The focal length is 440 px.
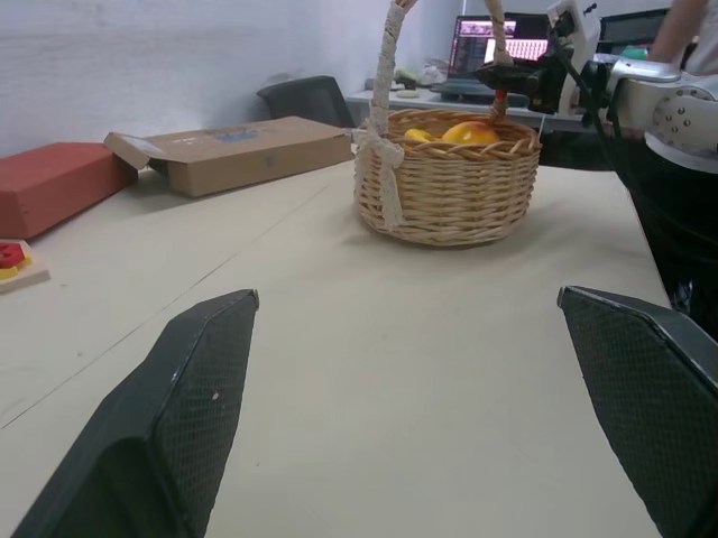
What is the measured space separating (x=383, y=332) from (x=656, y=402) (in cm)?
27.7

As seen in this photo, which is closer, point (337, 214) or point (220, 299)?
point (220, 299)

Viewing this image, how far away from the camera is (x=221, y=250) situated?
46.4 cm

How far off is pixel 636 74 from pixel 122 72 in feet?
2.43

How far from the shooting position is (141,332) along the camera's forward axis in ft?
1.12

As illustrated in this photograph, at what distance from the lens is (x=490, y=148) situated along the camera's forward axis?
40.9 cm

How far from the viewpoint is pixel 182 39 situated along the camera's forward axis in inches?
31.94

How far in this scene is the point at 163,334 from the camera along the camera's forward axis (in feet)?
0.24

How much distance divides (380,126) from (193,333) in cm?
38.2

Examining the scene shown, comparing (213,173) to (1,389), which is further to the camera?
(213,173)

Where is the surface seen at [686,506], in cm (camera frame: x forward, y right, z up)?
(6.4, 4.8, -3.5)

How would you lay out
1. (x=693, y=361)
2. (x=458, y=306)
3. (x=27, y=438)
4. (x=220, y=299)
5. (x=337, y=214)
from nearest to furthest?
(x=693, y=361) → (x=220, y=299) → (x=27, y=438) → (x=458, y=306) → (x=337, y=214)

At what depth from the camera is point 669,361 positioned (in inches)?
2.65

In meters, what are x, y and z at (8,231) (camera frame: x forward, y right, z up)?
(0.458, -0.369, 0.041)

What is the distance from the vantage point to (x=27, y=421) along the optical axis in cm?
26.4

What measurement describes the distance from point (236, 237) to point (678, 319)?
18.20 inches

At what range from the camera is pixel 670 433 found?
67 mm

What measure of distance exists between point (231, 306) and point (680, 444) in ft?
0.25

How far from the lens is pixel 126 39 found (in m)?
0.72

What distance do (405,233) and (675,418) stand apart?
39.4 cm

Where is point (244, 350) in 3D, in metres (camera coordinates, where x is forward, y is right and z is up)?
(0.090, -0.023, -0.016)

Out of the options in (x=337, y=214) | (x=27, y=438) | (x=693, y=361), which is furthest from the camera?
(x=337, y=214)

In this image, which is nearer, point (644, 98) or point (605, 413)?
point (605, 413)
